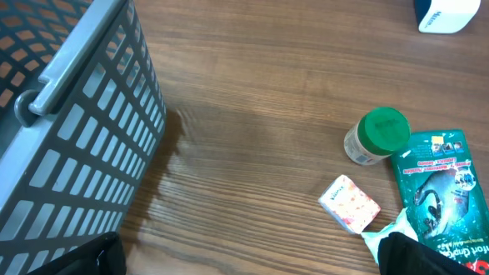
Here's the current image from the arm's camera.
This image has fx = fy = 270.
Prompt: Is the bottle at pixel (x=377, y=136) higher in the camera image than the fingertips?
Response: Yes.

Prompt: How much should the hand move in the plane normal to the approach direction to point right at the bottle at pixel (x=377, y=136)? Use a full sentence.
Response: The in-plane displacement from the gripper axis to the bottle at pixel (x=377, y=136) amounts to 0.166 m right and 0.072 m down.

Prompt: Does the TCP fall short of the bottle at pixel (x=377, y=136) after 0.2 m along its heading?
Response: Yes.

